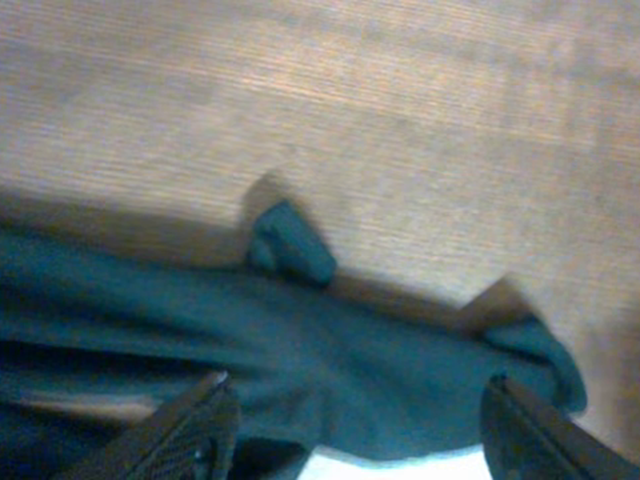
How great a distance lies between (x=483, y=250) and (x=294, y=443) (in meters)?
0.144

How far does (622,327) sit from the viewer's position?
0.238 m

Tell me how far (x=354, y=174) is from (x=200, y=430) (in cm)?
16.6

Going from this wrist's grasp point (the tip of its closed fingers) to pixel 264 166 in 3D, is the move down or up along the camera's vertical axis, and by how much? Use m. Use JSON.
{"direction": "up", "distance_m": 0.072}

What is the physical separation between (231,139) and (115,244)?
7.7 centimetres

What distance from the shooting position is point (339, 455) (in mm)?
231

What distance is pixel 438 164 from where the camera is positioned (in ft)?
0.749

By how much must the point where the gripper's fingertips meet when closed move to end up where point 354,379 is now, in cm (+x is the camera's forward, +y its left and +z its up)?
(12.8, -1.0, -3.7)

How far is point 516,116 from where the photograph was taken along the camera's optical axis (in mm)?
230

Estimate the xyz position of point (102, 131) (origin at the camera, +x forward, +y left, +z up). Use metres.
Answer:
(0.220, 0.105, 0.053)

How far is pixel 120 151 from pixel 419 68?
158 millimetres

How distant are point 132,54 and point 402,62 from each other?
0.443 feet

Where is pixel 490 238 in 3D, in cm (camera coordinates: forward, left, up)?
(23.1, -9.4, 0.1)

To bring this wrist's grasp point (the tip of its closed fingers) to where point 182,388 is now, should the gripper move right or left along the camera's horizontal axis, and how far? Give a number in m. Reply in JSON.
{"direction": "left", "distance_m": 0.076}

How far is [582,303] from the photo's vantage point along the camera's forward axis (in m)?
0.236

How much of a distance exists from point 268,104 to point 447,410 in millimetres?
186

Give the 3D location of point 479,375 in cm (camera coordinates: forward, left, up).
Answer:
(22.5, -8.6, -7.3)

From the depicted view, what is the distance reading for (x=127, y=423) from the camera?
226 mm

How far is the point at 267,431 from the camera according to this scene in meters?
0.225

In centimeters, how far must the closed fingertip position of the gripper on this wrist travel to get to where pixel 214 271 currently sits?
14.3

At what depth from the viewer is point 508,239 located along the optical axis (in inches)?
9.13

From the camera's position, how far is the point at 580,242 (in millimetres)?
234
